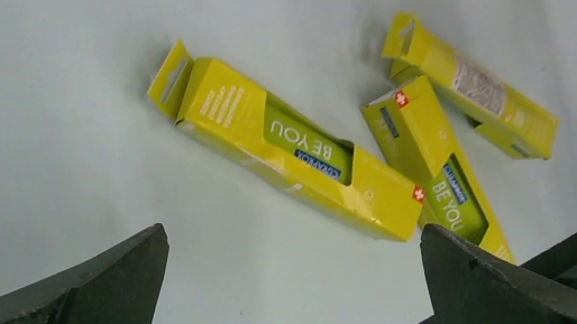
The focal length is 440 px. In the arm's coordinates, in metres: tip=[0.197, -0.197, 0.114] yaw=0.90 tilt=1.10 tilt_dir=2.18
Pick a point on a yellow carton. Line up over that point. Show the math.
Yellow carton: at (512, 121)
Where the gripper would land: (199, 240)
Error right in the image ~ 0.227 m
Error up in the image ~ 0.089 m
Image right, in the arm's axes = (cos(yaw), sin(yaw)) = (cos(0.90), sin(0.90)) = (0.622, 0.783)
Image up, in the arm's axes = (-sin(yaw), cos(yaw)) = (-0.783, 0.622)
Move = error right * image right + error up * image up = 0.227 * (0.622, 0.783) + 0.089 * (-0.783, 0.622) = (0.072, 0.233) m
New position = tip + move = (0.197, -0.197) + (0.072, 0.233) = (0.269, 0.036) m
Length of the move = sqrt(0.072**2 + 0.233**2) = 0.244 m
Lined up before the move (within 0.02 m)? 0.244 >= 0.02, so no
